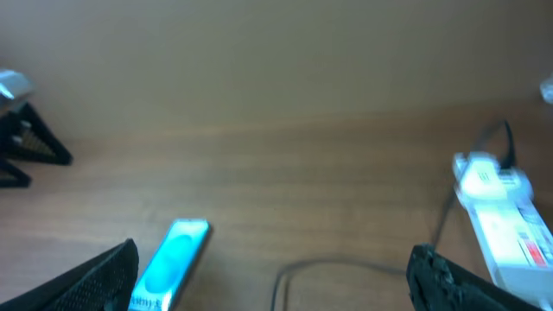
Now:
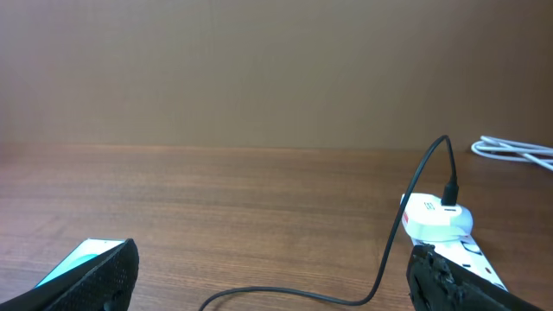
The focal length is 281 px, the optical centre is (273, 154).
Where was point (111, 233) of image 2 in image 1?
[193, 215]
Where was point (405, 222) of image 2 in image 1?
[459, 195]
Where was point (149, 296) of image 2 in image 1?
[234, 269]
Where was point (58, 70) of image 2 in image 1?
[116, 68]
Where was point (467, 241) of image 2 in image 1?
[527, 208]
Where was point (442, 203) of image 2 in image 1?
[499, 173]
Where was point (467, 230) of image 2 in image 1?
[526, 199]
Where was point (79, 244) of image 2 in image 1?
[171, 226]
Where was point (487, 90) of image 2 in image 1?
out of view
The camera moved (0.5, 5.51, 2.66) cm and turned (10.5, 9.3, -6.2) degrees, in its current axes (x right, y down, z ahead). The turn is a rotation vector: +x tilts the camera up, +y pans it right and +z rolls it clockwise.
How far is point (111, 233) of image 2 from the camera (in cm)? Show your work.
Same point in image 1: (193, 215)
Lens distortion: small
With the camera's turn undone = (193, 215) rotated by (-10.5, -9.3, 6.2) degrees = (124, 265)
Parallax in y = 265 - 233 = 32 px
Pixels from centre = 265 - 154 = 111 px
Depth = (focal length * move down - pixels from centre * move ahead) / parallax = (281 * 5.51 - 111 * 2.66) / 32 = (1548.31 - 295.26) / 32 = 1253.05 / 32 = 39.2 cm
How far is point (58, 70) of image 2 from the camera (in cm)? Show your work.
Same point in image 1: (116, 68)
Lens distortion: small
With the camera's turn undone = (116, 68) rotated by (-10.5, -9.3, 6.2) degrees = (68, 96)
Parallax in y = 96 - 70 = 26 px
Pixels from centre = 96 - 154 = -58 px
Depth = (focal length * move down - pixels from centre * move ahead) / parallax = (281 * 5.51 - (-58) * 2.66) / 26 = (1548.31 - (-154.28)) / 26 = 1702.59 / 26 = 65.5 cm
